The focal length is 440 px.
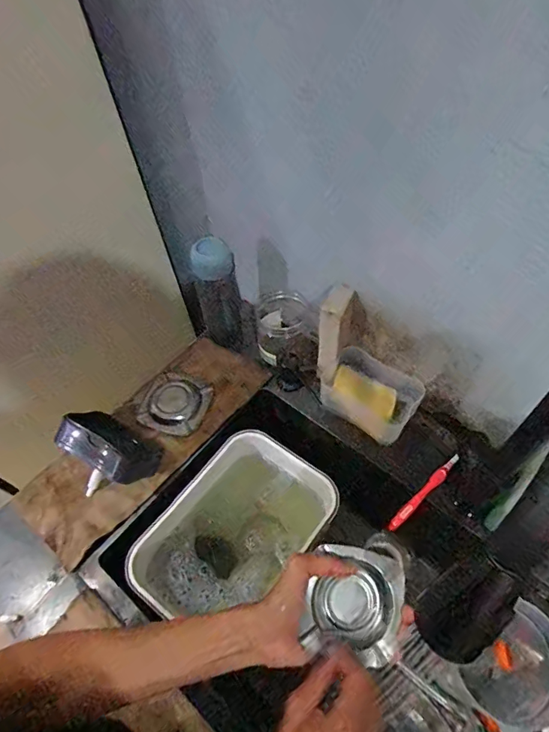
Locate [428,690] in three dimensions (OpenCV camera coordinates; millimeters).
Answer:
(232, 490, 661)

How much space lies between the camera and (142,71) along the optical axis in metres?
0.415

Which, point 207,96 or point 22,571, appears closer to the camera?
point 207,96

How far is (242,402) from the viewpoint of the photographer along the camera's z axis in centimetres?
72.3

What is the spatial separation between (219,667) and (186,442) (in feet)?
1.066

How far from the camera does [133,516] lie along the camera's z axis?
62.8 cm

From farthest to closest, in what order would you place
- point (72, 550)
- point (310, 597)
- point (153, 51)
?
1. point (72, 550)
2. point (310, 597)
3. point (153, 51)

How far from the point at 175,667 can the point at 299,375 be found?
0.449 meters

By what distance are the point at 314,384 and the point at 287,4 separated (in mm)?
505

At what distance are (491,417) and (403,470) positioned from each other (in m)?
0.166

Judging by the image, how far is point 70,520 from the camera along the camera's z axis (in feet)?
2.066

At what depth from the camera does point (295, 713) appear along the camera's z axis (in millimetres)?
403

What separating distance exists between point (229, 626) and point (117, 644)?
0.356 feet

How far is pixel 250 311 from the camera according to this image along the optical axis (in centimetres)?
77.7

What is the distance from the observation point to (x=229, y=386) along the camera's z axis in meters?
0.737

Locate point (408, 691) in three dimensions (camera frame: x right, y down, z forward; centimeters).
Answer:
(20.3, 49.4, 66.5)

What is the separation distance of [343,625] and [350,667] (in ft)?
0.188

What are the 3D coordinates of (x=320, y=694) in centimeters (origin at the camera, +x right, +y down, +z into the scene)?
(4.2, 30.4, 40.7)

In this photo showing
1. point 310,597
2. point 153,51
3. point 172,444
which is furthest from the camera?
point 172,444

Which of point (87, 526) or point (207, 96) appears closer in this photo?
point (207, 96)

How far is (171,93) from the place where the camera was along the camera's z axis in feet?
1.513

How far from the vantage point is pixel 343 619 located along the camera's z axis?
0.467 m
